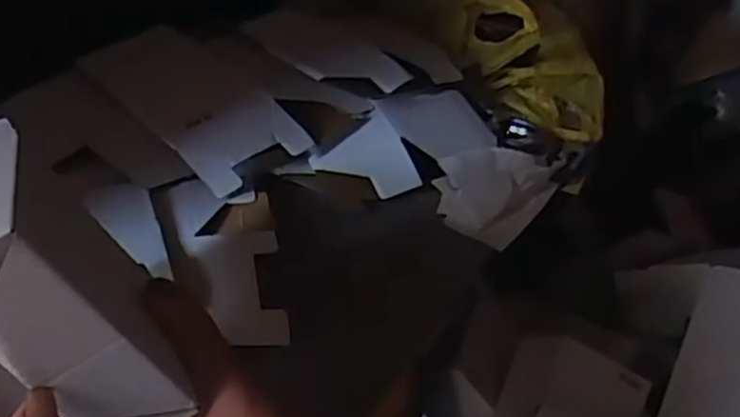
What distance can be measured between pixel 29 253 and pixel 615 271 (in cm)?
84.3

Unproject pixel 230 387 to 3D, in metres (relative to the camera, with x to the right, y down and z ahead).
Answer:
(-0.062, 0.079, 0.301)

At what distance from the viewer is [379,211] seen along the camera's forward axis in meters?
0.636

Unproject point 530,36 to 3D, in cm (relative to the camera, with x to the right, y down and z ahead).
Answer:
(16.8, -18.2, 76.9)

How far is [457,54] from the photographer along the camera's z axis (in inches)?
33.40

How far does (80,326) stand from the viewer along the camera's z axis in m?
0.250

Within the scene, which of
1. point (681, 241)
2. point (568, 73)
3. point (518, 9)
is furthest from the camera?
point (681, 241)

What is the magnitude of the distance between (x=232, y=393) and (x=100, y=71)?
485 mm

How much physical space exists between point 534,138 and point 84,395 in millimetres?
588

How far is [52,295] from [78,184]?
0.369 meters

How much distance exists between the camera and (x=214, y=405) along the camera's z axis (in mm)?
294

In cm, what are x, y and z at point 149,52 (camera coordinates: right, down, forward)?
(-22.3, -15.7, 69.8)

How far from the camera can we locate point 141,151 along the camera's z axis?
60.7 centimetres

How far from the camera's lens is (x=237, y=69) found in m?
0.703

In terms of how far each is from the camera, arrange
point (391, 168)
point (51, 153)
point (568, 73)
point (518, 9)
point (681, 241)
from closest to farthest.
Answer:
1. point (51, 153)
2. point (391, 168)
3. point (518, 9)
4. point (568, 73)
5. point (681, 241)

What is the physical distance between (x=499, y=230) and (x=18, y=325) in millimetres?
462

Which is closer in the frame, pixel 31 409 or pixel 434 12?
pixel 31 409

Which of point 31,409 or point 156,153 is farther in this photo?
point 156,153

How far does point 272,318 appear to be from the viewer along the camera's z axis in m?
0.499

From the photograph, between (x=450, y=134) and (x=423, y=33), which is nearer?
(x=450, y=134)

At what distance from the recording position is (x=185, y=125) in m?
0.636

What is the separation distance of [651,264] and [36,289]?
0.869m

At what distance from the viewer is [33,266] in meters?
0.231
